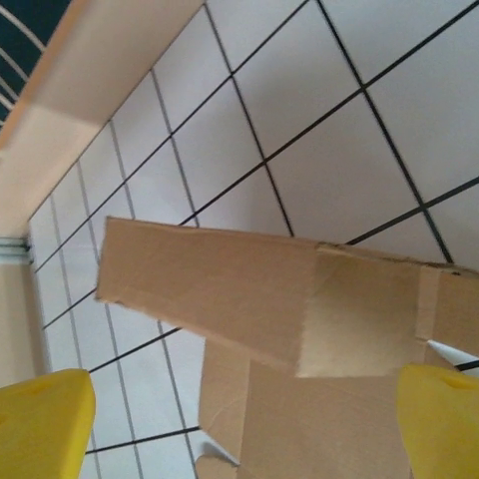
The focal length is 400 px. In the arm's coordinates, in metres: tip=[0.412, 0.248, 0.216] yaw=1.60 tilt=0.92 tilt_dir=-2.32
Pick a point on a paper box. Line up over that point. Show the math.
Paper box: pixel (310, 308)
Going straight down, the gripper lands at: (404, 344)
Offset right in the image ≈ -0.013 m
Offset up in the image ≈ 0.016 m
Image right, in the arm's axes = (cos(yaw), sin(yaw)) = (cos(1.60), sin(1.60)) = (-0.029, 1.000)
Image up, in the arm's axes = (-sin(yaw), cos(yaw)) = (-1.000, -0.029)
Move = offset right · image right + offset up · image up = -0.013 · (-0.029, 1.000) + 0.016 · (-1.000, -0.029) = (-0.016, -0.013) m
New position = tip + move = (0.412, 0.248) + (-0.016, -0.013) = (0.396, 0.235) m
Distance to move = √((-0.016)² + (-0.013)²) = 0.021 m
Lined up before moving (within 0.02 m)? 0.021 ≥ 0.02, so no
